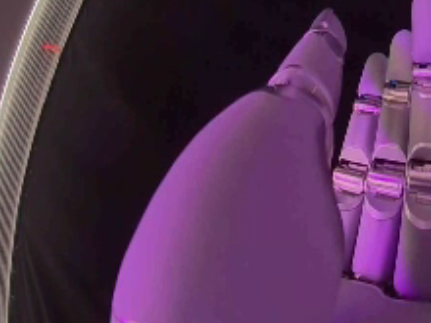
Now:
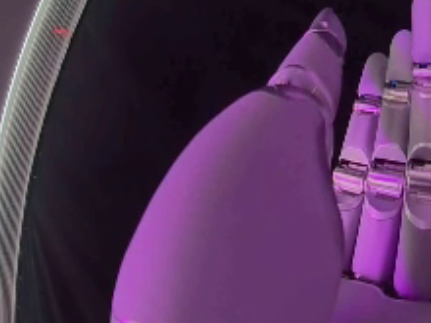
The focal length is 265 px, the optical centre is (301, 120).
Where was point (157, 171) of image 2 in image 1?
[149, 190]
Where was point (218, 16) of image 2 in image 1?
[208, 32]
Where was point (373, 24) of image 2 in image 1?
[364, 37]
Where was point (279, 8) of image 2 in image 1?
[269, 23]
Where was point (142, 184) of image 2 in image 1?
[134, 203]
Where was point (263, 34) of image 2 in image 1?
[253, 50]
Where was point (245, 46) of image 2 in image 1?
[236, 62]
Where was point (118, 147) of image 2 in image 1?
[110, 165]
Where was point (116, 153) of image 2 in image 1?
[108, 171]
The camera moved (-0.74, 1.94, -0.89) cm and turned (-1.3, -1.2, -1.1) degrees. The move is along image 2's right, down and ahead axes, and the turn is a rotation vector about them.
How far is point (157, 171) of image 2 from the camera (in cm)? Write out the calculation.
In image 1: (149, 190)
Lens distortion: too large to triangulate
Estimated depth ≈ 76.3 cm
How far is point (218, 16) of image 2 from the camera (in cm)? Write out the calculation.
In image 1: (208, 32)
Lens distortion: too large to triangulate
Estimated depth ≈ 82.6 cm
